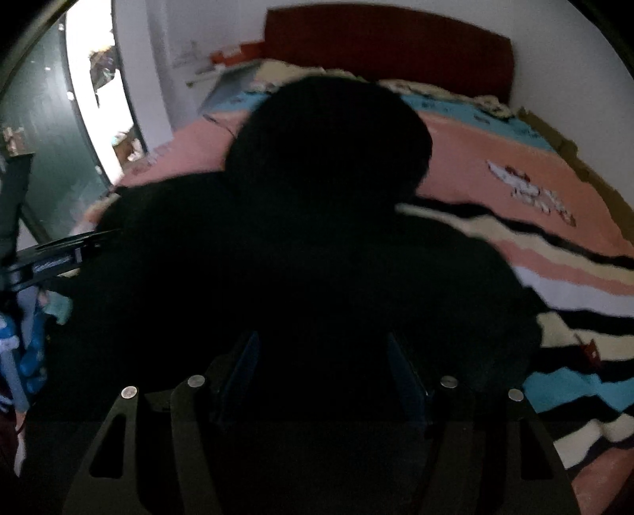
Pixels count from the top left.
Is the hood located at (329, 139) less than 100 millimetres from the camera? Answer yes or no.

No

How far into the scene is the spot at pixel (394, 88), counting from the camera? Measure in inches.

It's roughly 35.1 inches from the lens.

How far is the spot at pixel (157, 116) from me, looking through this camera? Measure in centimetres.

Roughly 84.1 centimetres.

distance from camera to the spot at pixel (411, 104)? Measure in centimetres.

It's roughly 73.2 centimetres from the lens.

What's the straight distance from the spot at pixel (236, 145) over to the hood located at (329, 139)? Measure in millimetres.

It comes to 128 millimetres.

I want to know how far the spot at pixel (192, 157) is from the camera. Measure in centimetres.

Around 46.1 centimetres.

